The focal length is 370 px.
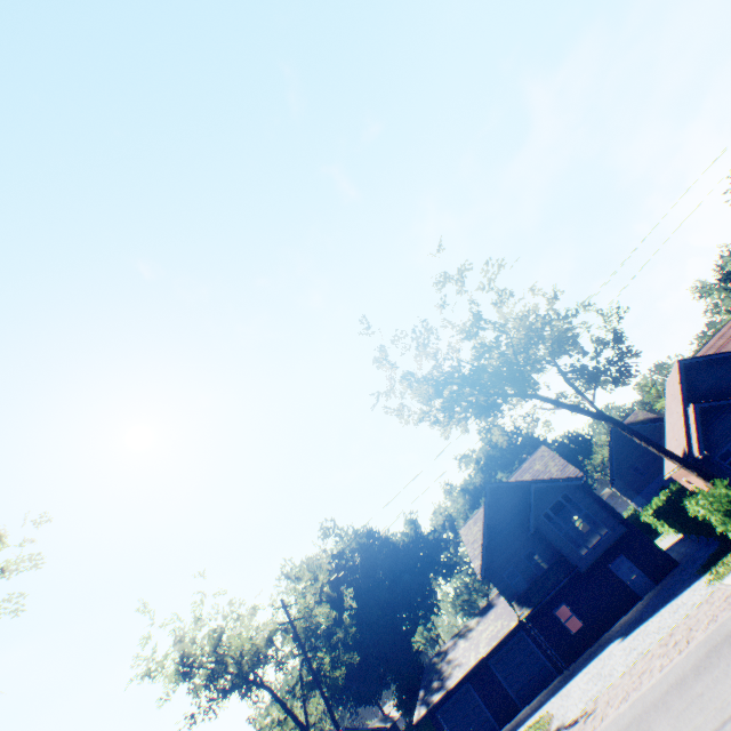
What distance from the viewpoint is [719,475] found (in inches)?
920

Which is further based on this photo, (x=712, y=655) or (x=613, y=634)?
(x=613, y=634)

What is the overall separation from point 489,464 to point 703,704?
59988mm

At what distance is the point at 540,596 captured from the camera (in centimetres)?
2495

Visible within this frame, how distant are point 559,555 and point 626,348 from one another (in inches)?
604

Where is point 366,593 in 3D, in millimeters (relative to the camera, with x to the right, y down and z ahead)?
(81, 32204, 51656)

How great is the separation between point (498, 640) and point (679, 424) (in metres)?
19.8

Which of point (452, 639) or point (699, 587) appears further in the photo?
point (452, 639)

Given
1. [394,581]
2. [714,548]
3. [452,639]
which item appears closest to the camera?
[714,548]

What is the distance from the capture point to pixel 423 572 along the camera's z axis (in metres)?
58.1

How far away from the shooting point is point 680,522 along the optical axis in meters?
23.8

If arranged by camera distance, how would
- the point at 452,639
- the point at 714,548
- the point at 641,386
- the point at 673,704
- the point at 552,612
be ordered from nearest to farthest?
the point at 673,704 < the point at 714,548 < the point at 552,612 < the point at 452,639 < the point at 641,386

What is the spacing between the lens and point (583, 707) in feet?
52.6

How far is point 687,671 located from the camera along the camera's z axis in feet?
37.7

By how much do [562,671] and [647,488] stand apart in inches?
1389

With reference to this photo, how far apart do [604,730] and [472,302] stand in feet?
56.9

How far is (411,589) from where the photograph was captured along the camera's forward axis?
5625cm

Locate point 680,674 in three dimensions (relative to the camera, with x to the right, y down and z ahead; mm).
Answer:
(10035, 9853, 11656)

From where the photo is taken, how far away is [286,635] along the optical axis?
96.6ft

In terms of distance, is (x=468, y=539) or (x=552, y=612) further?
(x=468, y=539)

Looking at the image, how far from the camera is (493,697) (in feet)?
82.8

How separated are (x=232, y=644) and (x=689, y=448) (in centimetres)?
3478

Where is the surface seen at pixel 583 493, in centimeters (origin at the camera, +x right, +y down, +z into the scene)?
(1530, 904, 2570)
